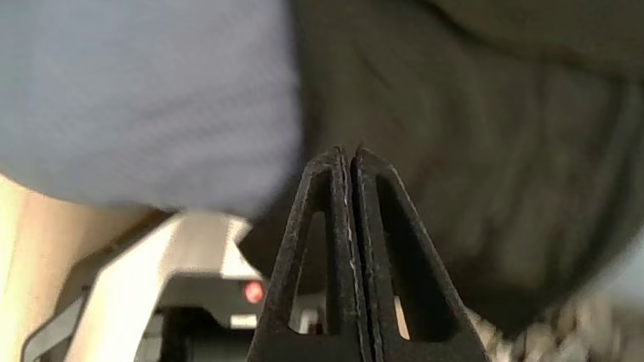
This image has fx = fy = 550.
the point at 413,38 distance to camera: 45.9 centimeters.
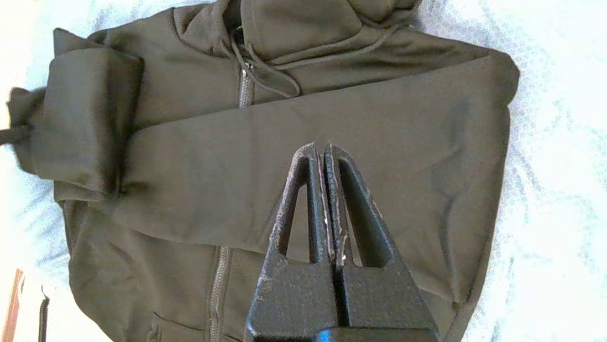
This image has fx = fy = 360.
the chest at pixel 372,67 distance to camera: 38.3 centimeters.
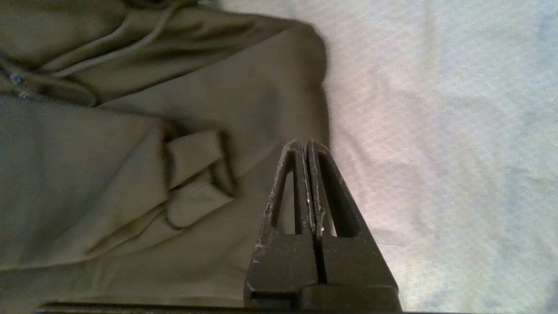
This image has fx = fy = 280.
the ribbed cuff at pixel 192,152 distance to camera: 23.7 centimeters.
